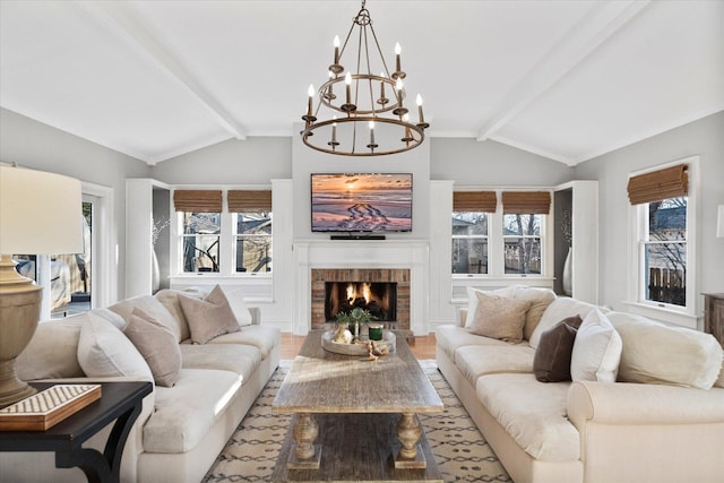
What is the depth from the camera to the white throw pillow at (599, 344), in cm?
217.4
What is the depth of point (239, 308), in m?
3.922
